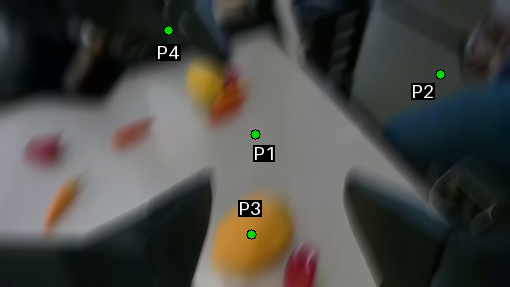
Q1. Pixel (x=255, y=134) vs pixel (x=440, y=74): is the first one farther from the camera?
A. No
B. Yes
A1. A

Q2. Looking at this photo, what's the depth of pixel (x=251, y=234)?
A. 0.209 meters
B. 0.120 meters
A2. A

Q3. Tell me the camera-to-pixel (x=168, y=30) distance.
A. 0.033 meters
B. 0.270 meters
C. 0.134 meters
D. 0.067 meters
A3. C

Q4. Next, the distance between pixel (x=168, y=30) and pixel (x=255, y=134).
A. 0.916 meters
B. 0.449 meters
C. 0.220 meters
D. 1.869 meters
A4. C

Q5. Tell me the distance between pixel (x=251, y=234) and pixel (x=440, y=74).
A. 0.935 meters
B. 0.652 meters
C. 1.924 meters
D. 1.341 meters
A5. C

